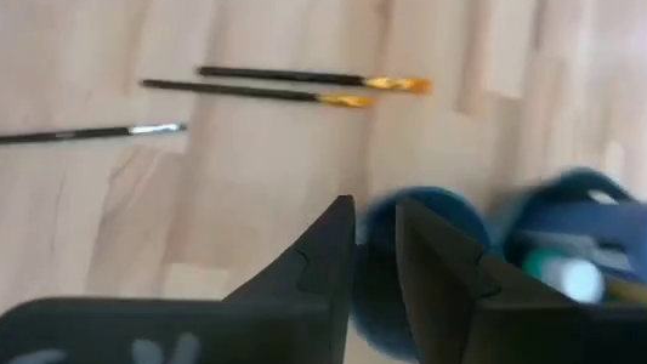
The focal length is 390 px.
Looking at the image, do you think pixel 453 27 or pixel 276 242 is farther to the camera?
pixel 453 27

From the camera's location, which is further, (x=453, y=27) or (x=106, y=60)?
(x=453, y=27)

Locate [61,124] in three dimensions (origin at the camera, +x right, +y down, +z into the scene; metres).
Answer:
(-0.181, -0.040, 0.279)

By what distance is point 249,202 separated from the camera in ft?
0.98

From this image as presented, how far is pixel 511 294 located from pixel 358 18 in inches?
11.93

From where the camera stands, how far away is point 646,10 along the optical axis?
373mm

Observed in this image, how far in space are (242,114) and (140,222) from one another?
0.11 m

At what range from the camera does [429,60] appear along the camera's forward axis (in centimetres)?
32.9

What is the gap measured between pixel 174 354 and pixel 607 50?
1.507 ft

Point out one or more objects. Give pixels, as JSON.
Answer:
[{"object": "blue holder", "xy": [437, 205]}]

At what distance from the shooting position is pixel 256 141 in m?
0.30

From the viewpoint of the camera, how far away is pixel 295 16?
0.31 m

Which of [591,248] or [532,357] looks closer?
[532,357]

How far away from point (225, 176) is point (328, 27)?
0.14 meters

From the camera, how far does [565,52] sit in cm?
35.4

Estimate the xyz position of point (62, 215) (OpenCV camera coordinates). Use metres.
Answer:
(-0.178, 0.023, 0.276)

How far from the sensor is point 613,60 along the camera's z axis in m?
0.36

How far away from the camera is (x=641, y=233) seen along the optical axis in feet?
0.67
